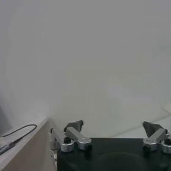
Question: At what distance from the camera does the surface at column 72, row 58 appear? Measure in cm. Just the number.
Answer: 68.5

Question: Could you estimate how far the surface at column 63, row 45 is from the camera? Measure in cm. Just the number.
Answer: 68.4

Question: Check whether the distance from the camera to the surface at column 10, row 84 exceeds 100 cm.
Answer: no

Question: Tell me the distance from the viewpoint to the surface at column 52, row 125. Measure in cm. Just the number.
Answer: 74.3

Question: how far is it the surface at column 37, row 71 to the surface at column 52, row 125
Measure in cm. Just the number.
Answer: 25.7

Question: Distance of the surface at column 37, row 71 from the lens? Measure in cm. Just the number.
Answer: 71.9

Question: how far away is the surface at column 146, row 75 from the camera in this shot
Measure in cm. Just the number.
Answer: 64.4

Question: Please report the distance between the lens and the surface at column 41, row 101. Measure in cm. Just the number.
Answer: 73.5

